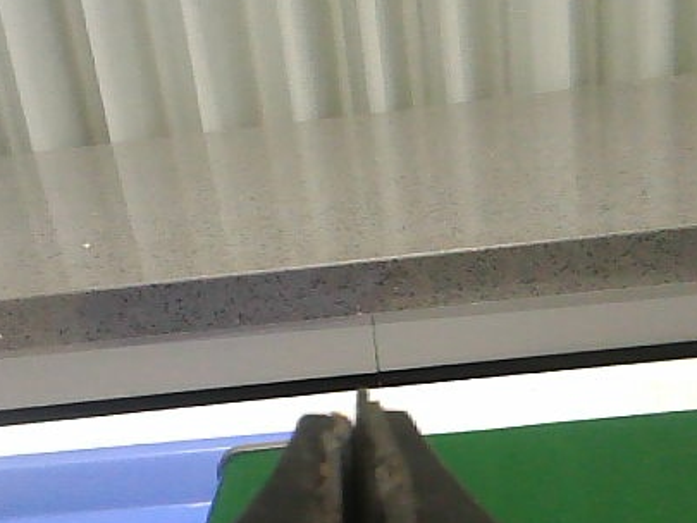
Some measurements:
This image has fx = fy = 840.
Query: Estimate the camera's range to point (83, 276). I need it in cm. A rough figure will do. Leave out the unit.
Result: 60
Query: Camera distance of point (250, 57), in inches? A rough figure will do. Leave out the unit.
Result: 42
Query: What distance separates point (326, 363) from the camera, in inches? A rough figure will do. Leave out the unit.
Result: 23
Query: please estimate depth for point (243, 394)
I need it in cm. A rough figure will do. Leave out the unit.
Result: 60
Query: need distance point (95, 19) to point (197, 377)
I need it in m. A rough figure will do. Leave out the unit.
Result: 0.62
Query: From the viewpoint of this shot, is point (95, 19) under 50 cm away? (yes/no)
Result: no
